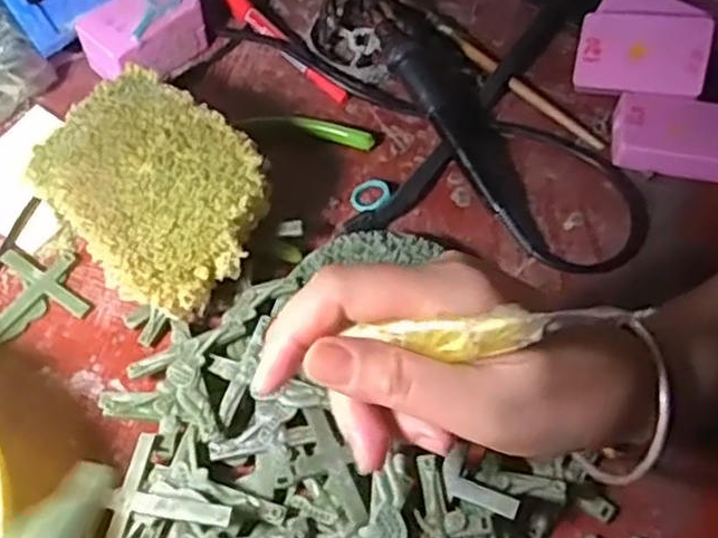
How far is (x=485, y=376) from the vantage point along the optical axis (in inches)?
9.91

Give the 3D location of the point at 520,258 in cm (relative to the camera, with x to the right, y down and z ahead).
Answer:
(8.4, -0.6, 40.6)

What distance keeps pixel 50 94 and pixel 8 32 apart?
4.7 centimetres

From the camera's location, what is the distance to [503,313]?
0.787ft

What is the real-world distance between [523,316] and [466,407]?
3.7 cm

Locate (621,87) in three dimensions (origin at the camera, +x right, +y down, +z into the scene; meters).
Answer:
(0.152, -0.106, 0.450)

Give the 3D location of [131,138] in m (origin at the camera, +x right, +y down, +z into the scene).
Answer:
(-0.116, -0.066, 0.374)

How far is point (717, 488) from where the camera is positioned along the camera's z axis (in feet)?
1.14

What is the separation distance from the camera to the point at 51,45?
445 millimetres

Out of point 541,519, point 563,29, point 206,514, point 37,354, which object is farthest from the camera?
point 563,29

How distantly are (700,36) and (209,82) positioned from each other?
0.29 m

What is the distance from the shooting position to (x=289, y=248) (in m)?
0.40

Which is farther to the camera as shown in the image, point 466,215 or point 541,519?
point 466,215

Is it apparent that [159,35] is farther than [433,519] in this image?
Yes

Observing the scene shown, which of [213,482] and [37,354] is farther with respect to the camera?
[37,354]

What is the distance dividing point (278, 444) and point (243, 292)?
3.13 inches

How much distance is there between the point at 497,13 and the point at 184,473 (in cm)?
36.0

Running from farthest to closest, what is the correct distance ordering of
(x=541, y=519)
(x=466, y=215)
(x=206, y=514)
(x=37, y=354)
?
1. (x=466, y=215)
2. (x=37, y=354)
3. (x=541, y=519)
4. (x=206, y=514)

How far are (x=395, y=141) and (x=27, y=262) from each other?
21.9 cm

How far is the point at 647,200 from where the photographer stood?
43.0 centimetres

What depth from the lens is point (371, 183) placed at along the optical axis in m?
0.43

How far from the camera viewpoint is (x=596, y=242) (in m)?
0.41

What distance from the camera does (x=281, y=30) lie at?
48.0cm
